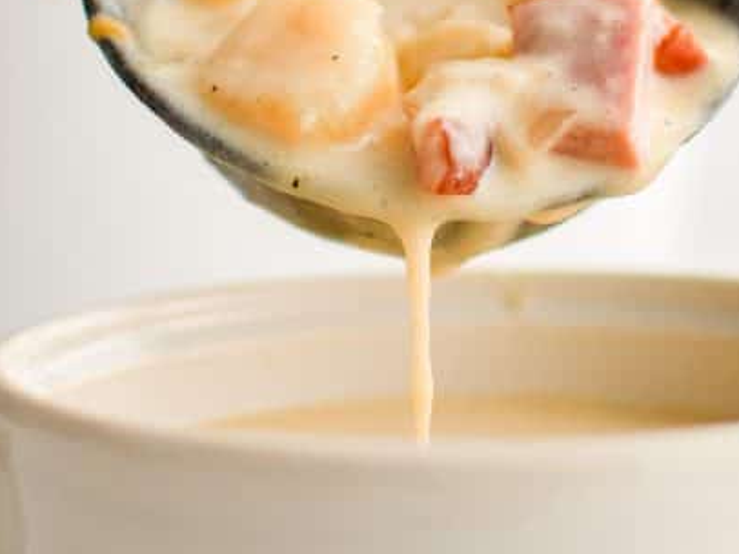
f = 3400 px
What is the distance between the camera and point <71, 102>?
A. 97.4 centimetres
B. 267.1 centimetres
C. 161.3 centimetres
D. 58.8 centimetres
D
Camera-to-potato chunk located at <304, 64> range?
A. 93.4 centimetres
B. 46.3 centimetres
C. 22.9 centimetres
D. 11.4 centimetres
B
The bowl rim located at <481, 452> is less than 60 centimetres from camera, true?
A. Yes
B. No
A
